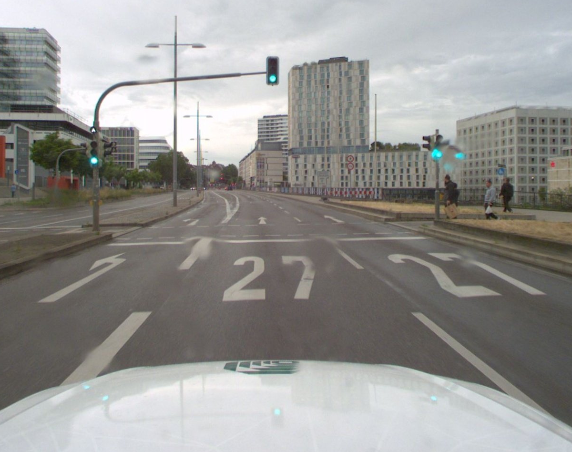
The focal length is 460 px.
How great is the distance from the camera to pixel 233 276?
8143 millimetres

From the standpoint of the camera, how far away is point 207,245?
39.5 feet

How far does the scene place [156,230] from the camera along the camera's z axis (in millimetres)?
17010

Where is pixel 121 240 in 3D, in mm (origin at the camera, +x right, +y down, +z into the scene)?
(-5173, 429, 14202)

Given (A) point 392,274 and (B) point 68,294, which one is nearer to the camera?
(B) point 68,294

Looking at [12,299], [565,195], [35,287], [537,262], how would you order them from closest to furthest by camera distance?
1. [12,299]
2. [35,287]
3. [537,262]
4. [565,195]

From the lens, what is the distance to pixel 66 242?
11705 mm

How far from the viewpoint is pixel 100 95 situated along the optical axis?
52.0ft

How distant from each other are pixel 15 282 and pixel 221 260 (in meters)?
3.86

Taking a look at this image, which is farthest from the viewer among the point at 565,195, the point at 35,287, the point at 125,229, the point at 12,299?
the point at 565,195

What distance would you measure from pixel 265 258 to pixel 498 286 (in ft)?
14.8

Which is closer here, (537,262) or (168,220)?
(537,262)

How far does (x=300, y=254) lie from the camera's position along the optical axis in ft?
34.2

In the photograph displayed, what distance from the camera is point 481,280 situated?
748cm

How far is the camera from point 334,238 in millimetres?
13734

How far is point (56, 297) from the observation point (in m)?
6.65

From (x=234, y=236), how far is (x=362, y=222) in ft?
21.6

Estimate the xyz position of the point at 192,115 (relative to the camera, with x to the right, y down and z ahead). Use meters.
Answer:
(-14.62, -16.85, 69.26)

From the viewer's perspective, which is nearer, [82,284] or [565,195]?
[82,284]

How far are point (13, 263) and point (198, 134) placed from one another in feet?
208

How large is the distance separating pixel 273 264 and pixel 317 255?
1501 mm

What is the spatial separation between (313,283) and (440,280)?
6.44ft

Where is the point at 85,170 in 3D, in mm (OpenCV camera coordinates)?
(-22946, -6172, 50713)
